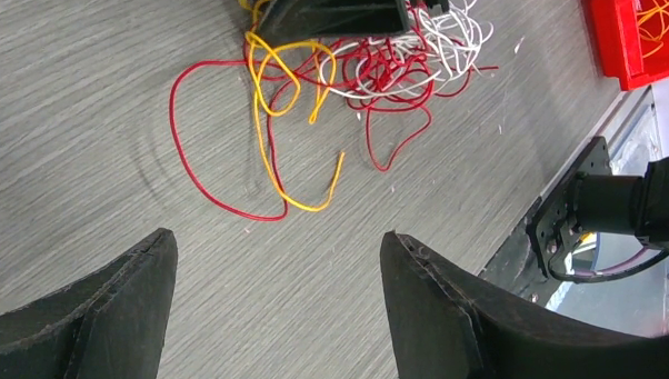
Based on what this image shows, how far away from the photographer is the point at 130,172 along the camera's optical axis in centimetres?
22.6

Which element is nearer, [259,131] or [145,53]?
[145,53]

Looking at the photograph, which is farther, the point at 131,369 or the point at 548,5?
the point at 548,5

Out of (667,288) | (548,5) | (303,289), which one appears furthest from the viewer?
(667,288)

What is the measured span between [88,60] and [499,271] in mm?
395

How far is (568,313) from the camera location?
0.570 meters

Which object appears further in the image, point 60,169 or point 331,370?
point 331,370

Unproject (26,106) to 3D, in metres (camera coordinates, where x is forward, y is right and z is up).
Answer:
(0.193, -0.132, 0.036)

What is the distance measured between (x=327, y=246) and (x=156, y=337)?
0.656 ft

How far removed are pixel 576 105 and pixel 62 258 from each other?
21.88 inches

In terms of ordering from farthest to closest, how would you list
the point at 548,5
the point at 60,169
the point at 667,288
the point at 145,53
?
the point at 667,288 → the point at 548,5 → the point at 145,53 → the point at 60,169

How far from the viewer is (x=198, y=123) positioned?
0.249 m

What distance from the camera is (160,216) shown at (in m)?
0.237

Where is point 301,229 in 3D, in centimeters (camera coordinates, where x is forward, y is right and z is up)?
(30.1, -2.1, -2.5)

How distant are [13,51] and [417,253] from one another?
0.185m

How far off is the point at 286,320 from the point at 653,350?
0.870ft

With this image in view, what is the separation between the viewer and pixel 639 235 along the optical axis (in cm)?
49.3

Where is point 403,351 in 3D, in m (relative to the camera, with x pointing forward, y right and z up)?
(0.125, 0.017, -0.041)

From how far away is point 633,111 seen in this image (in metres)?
0.697

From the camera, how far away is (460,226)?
0.421m

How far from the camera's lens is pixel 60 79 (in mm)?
202

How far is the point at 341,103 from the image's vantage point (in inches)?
12.58

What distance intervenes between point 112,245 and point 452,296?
0.181 metres
